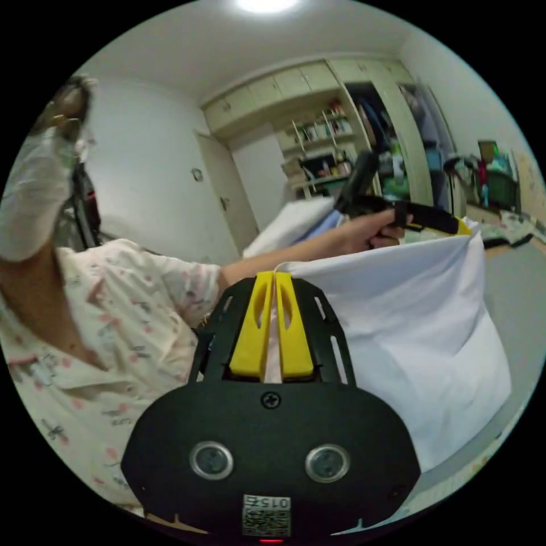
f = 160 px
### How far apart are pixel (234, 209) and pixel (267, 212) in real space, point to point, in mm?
about 1074 mm

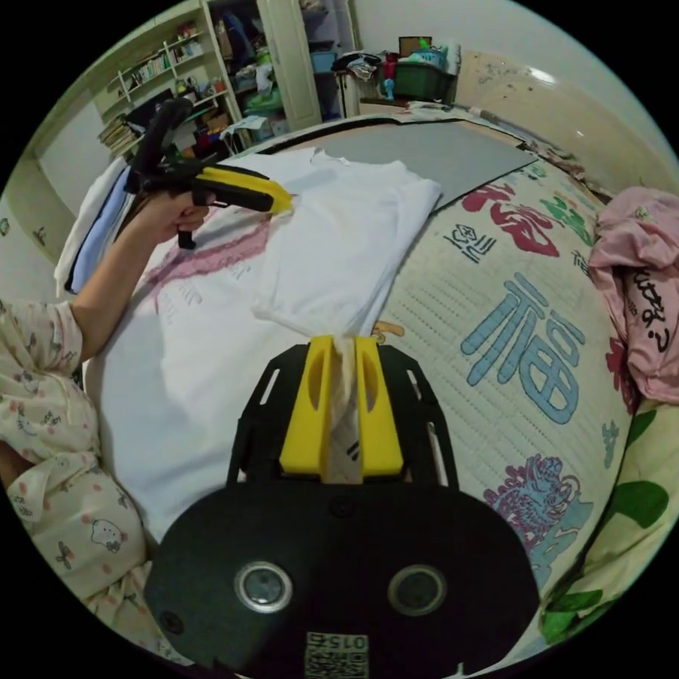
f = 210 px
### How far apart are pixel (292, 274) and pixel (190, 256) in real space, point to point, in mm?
about 308 mm

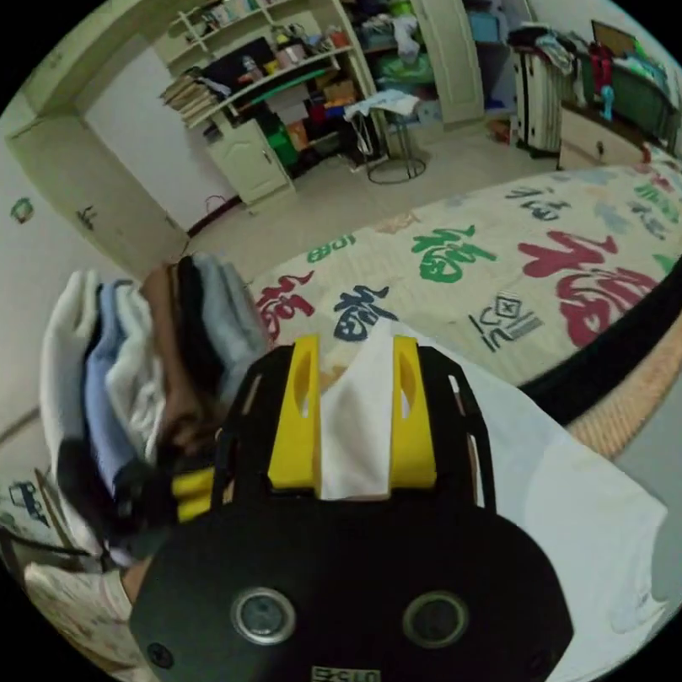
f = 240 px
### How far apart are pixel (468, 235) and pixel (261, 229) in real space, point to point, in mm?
about 2437 mm

